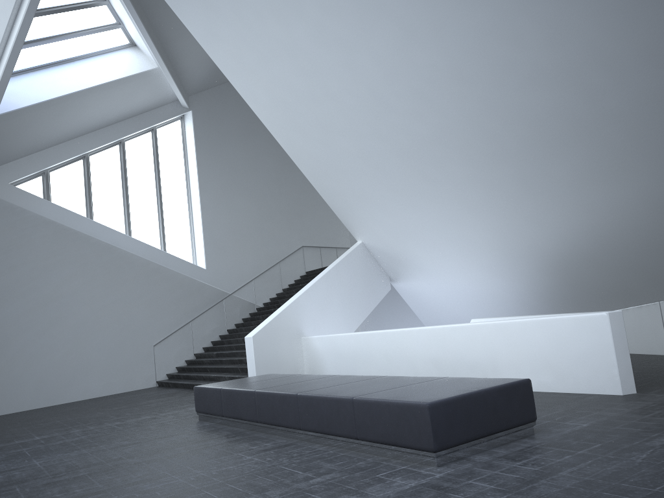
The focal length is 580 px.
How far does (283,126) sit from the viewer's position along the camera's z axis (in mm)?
14132

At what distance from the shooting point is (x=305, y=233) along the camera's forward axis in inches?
972

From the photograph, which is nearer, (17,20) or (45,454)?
(45,454)

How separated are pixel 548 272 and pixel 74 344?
12.8 m

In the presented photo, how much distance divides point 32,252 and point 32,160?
2.64 meters

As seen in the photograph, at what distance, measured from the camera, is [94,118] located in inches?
683

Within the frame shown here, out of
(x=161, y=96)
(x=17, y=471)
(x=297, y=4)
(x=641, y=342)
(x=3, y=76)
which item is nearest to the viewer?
(x=17, y=471)

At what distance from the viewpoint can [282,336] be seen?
13543mm

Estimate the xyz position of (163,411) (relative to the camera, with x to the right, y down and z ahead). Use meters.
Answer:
(-3.37, 3.25, 11.49)

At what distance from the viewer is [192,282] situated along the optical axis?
19752mm

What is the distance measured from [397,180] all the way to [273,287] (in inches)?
422

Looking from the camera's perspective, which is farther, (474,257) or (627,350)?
(474,257)

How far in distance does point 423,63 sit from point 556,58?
2257 millimetres

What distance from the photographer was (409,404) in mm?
5355

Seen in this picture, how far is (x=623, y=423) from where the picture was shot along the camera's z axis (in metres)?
5.95

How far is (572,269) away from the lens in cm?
1206

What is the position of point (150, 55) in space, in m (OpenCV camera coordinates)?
(-5.49, -5.84, 17.35)

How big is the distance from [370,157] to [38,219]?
382 inches

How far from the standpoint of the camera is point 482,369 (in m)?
9.46

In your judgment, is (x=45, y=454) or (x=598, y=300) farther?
(x=598, y=300)

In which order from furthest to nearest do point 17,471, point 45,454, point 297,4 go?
1. point 297,4
2. point 45,454
3. point 17,471

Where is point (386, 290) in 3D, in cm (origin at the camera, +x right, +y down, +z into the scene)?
(175, 133, 1864)

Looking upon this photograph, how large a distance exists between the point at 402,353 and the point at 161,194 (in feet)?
39.8
